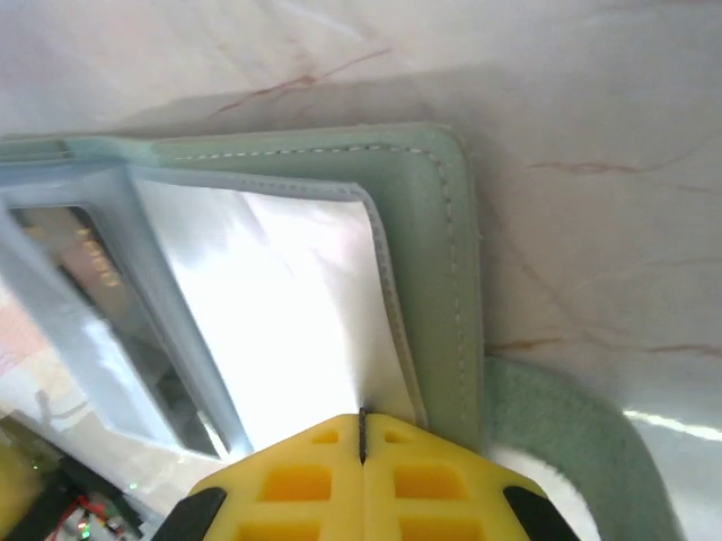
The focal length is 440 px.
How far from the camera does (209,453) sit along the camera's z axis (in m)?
0.137

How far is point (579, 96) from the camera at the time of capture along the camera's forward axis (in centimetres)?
5.0

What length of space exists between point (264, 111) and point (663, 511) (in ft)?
0.316

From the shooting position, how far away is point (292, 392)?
0.353 ft

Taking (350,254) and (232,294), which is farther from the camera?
(232,294)

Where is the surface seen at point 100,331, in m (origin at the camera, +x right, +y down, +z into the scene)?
(-0.071, 0.017, 0.122)

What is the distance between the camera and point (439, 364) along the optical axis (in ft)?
0.257

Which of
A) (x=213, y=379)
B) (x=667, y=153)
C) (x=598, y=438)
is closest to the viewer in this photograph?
(x=667, y=153)

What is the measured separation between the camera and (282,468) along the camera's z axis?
7.0cm

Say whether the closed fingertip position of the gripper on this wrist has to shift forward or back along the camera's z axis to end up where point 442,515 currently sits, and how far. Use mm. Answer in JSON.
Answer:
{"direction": "back", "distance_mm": 36}

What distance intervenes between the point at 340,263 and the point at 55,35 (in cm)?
7.6

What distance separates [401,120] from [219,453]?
0.379ft

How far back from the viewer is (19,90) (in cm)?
10.8

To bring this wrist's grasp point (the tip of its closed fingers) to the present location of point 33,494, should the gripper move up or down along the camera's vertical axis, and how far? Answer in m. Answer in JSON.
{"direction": "down", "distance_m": 0.155}

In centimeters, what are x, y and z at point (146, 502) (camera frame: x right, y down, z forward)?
(-15.7, 17.2, 32.8)

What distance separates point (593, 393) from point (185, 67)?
8.8cm

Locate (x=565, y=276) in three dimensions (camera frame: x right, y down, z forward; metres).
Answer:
(0.030, 0.001, 0.062)

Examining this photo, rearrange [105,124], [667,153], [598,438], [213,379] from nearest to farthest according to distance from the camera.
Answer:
1. [667,153]
2. [598,438]
3. [105,124]
4. [213,379]

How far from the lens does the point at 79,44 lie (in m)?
0.088

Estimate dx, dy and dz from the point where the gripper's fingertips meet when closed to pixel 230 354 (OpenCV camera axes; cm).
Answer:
(-3.3, -1.4, 1.9)

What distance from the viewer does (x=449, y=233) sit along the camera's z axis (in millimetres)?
65

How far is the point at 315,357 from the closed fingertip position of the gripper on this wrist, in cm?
2.0

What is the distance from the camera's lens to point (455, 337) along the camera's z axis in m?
0.074

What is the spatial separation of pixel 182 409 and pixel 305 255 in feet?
0.254

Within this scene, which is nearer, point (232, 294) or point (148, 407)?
point (232, 294)

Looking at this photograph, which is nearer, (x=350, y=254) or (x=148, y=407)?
(x=350, y=254)

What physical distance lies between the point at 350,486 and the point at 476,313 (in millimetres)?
32
